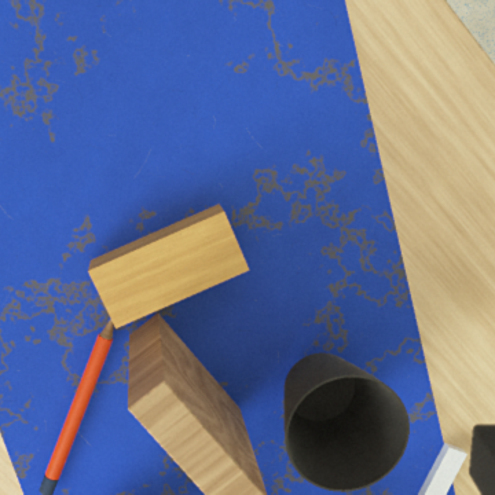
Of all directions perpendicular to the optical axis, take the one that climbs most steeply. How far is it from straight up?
About 75 deg
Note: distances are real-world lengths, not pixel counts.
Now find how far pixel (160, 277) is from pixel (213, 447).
About 12.4 centimetres
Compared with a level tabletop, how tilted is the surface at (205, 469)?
About 0 deg
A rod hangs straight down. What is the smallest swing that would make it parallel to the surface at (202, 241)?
About 90 deg
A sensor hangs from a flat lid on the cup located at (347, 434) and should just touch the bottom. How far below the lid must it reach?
About 7.5 centimetres
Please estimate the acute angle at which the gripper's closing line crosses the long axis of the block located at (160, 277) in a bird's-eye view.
About 22 deg
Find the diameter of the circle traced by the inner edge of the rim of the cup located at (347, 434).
About 7.9 centimetres
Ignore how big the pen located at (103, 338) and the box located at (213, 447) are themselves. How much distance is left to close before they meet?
About 1.1 centimetres
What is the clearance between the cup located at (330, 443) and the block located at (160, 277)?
About 8.1 centimetres
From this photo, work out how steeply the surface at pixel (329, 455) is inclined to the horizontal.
About 80 deg
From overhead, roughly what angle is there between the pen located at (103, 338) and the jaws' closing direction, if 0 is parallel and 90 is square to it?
About 67 deg
